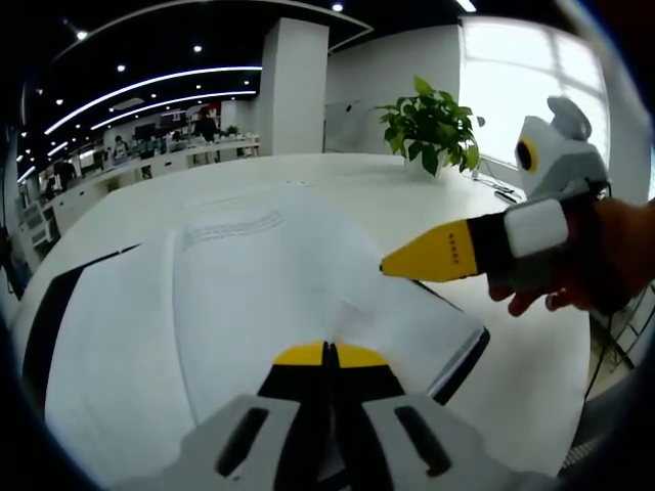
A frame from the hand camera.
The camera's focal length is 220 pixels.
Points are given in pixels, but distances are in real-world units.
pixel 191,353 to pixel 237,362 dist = 33 mm
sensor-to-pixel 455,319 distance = 132 mm
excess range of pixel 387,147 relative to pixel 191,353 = 2438 mm
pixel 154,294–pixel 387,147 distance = 2883 mm
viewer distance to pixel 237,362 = 102 mm
